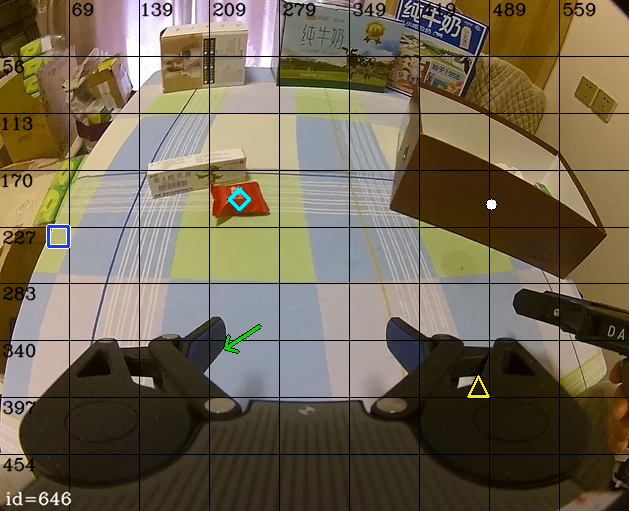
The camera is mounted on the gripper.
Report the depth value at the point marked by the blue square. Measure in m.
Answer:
0.274 m.
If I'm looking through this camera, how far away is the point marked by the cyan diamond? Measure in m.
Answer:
0.325 m.
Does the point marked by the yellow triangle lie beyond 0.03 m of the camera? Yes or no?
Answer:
Yes.
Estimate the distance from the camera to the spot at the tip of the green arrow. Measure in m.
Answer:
0.239 m.
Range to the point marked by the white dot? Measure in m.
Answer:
0.318 m.
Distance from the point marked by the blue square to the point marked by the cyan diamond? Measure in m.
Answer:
0.248 m.
